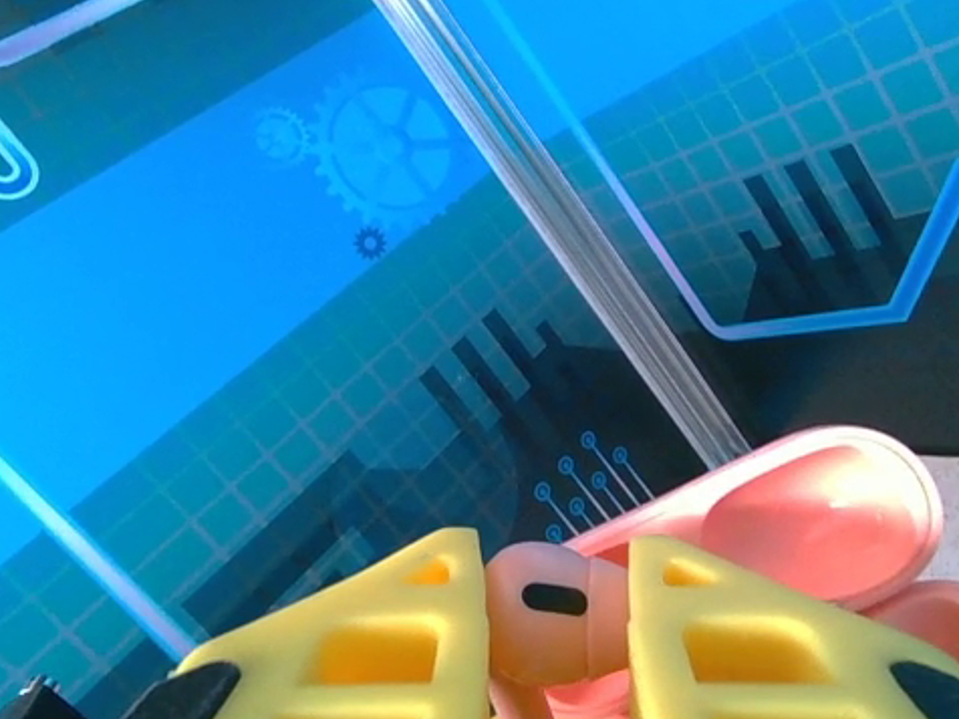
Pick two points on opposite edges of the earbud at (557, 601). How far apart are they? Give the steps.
True size ~ 1.4 cm
Edge pixels: (557, 546), (557, 683)
Apparent size = 683 - 546 = 137 px
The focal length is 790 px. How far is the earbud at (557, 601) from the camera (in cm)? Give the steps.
Depth = focal length * true size / apparent size = 790 * 1.4 / 137 = 8.1 cm
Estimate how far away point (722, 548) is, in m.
0.101
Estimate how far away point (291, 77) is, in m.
0.704
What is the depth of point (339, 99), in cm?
72.5
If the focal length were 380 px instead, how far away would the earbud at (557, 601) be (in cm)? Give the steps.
Depth = focal length * true size / apparent size = 380 * 1.4 / 137 = 3.9 cm
